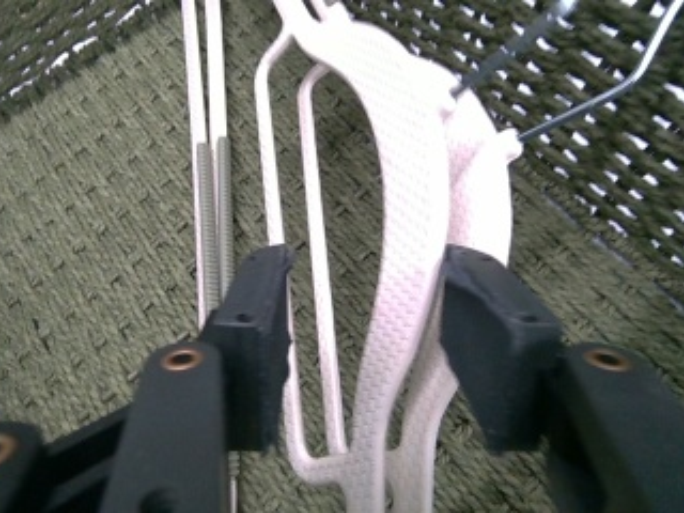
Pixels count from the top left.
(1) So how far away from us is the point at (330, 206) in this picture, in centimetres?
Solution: 21.7 centimetres
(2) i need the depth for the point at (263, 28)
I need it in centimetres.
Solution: 26.2 centimetres
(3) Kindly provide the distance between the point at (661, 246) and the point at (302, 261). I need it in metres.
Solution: 0.142 metres
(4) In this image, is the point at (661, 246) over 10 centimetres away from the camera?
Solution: Yes
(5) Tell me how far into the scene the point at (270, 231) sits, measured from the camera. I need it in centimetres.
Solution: 21.3 centimetres
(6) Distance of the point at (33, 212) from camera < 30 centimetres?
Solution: Yes
